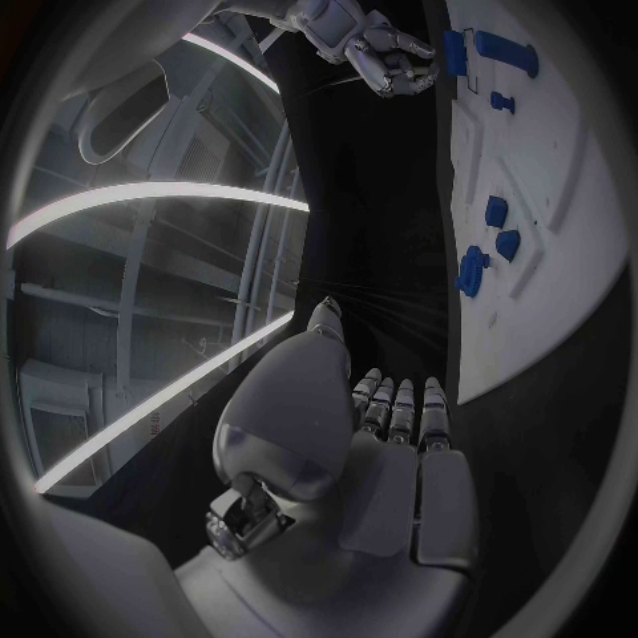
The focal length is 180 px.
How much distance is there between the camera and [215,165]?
1.827 m

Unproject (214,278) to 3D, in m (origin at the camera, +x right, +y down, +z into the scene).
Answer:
(-1.373, -0.429, 2.069)

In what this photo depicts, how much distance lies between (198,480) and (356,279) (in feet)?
4.523

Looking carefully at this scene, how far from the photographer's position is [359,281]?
1.329m

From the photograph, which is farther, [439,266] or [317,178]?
[317,178]

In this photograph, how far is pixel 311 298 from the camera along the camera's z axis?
5.100 feet

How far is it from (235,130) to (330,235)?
6.603 feet

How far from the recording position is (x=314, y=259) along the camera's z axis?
1650mm

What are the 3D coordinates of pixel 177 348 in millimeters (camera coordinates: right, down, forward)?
(-1859, 303, 1887)

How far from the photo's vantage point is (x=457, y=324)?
0.845 ft

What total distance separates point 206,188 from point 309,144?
34.29 inches

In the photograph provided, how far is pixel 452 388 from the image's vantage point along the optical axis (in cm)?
23.9

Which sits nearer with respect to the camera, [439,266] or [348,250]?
[439,266]

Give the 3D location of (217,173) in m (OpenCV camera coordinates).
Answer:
(-1.383, -1.571, 1.871)

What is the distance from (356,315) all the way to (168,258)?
2028 mm

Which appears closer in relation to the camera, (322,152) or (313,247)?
(322,152)

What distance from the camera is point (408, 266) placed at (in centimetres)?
105.6

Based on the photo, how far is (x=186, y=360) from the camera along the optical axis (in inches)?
78.82

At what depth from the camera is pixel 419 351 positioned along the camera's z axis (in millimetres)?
949

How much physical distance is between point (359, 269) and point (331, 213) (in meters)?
0.637

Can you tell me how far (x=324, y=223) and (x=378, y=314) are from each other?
0.950m
